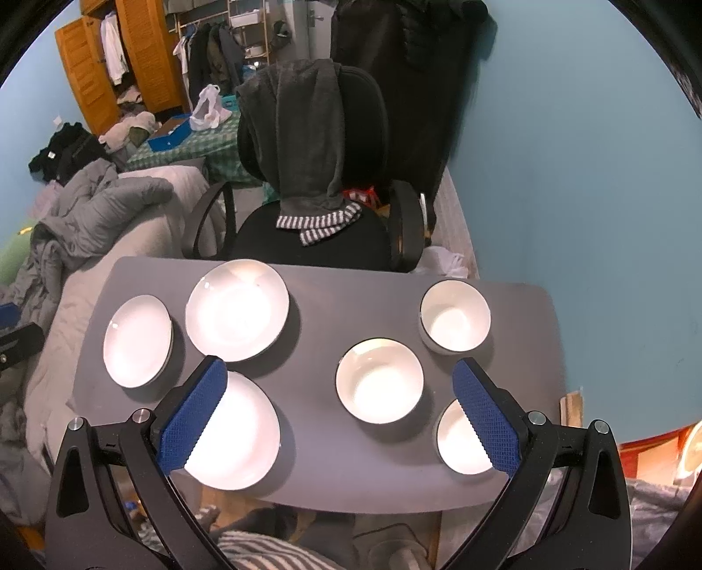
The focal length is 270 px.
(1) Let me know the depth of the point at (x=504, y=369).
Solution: 14.2 in.
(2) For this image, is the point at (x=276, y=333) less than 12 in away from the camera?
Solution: No.
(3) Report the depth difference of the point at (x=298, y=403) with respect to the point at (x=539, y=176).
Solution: -5.4 in.
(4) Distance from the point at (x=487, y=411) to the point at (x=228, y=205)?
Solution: 29.0 in.
